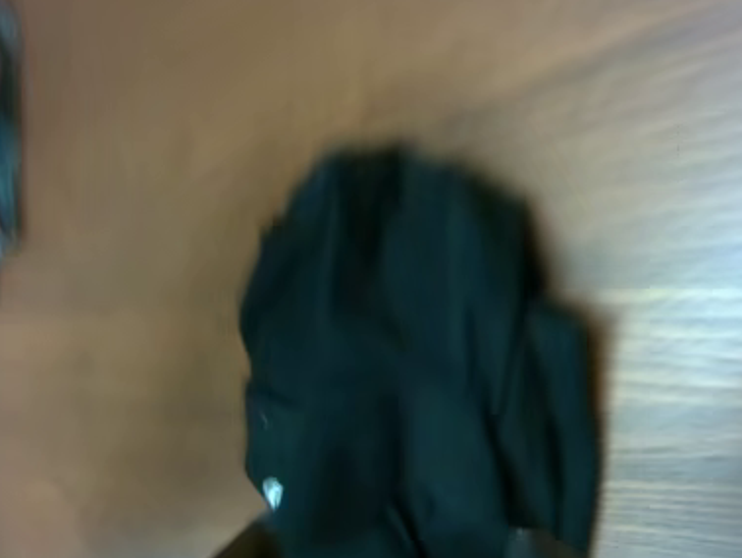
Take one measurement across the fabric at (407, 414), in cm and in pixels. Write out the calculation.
Physical size ≈ 18.0 cm
Edges: (248, 420), (592, 409)
Size in the image = √((592 − 248)² + (420 − 409)²) = 344 px
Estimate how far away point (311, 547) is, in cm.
32.1
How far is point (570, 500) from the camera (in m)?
0.300
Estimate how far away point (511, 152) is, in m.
0.332
